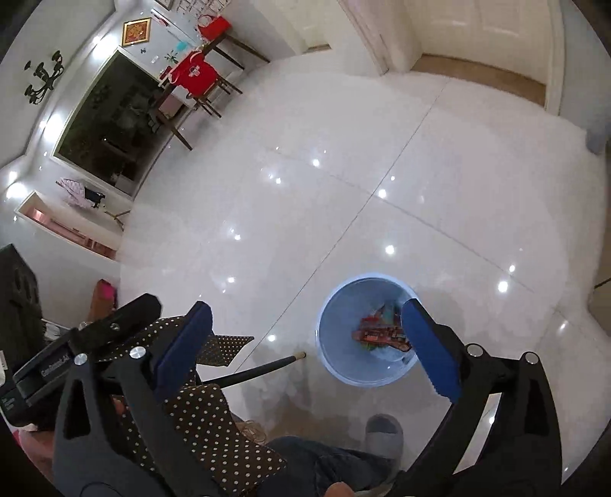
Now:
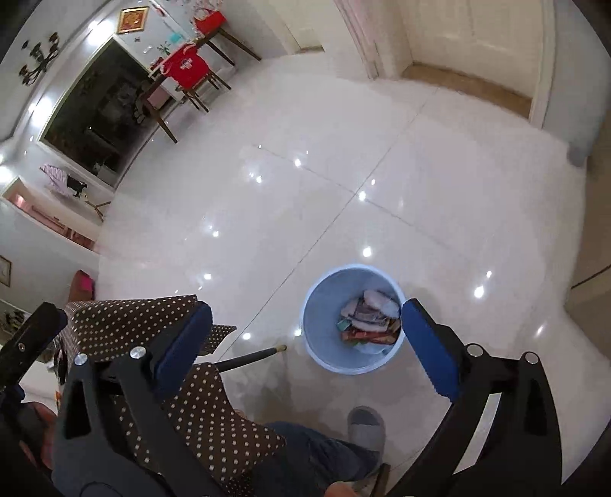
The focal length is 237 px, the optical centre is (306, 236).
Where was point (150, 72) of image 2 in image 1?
[159, 81]
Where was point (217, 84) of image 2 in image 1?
[228, 89]
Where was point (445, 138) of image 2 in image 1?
[462, 131]
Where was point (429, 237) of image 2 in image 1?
[450, 237]
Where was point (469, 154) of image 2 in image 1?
[487, 147]
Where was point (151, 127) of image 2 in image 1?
[167, 135]
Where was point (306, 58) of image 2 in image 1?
[314, 57]
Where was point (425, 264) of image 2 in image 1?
[447, 266]
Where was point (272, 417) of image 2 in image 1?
[289, 425]
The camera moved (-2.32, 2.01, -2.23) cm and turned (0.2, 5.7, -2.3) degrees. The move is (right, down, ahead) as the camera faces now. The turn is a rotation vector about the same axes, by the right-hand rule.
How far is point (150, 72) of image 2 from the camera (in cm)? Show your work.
Match in image 1: (159, 81)
Lens distortion: too large to triangulate
Depth ≈ 261.5 cm
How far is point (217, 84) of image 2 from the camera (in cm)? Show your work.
Match in image 1: (228, 89)
Lens distortion: too large to triangulate
Depth ≈ 255.2 cm
